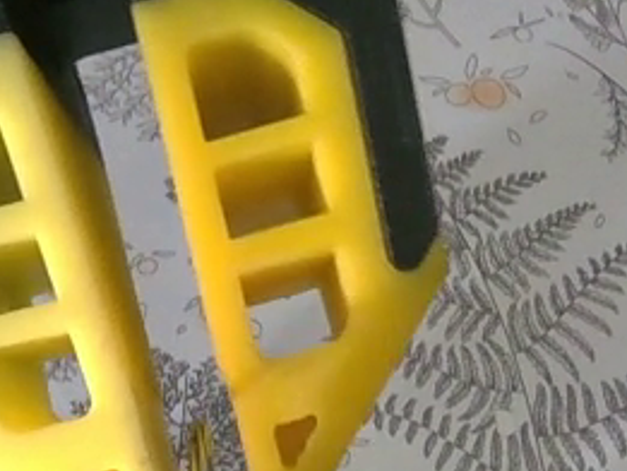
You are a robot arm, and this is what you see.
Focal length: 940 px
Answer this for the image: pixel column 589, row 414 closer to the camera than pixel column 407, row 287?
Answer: Nope.
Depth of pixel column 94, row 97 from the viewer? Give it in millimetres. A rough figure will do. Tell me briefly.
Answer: 325 mm.
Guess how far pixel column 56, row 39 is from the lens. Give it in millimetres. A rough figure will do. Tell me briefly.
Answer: Depth: 130 mm.
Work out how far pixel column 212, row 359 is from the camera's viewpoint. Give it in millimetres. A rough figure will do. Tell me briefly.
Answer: I'd say 275 mm.
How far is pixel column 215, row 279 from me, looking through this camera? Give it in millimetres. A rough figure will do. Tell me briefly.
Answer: It's about 98 mm away.
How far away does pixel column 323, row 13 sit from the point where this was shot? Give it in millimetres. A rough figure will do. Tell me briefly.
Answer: Its depth is about 97 mm.
